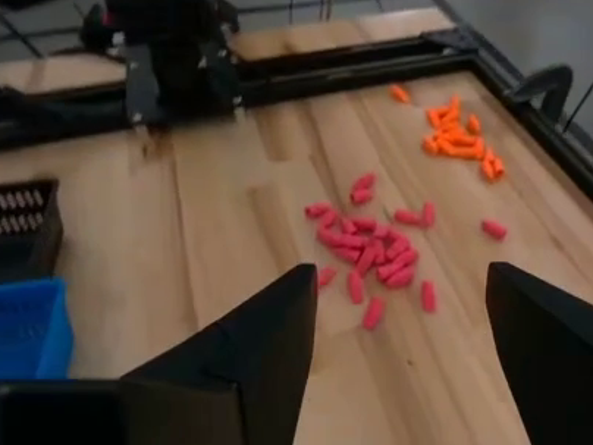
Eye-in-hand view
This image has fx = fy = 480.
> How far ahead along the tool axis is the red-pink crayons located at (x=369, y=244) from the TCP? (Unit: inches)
11.0
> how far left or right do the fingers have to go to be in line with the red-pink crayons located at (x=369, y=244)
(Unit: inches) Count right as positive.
-0.1
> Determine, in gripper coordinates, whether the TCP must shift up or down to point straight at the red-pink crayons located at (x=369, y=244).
down
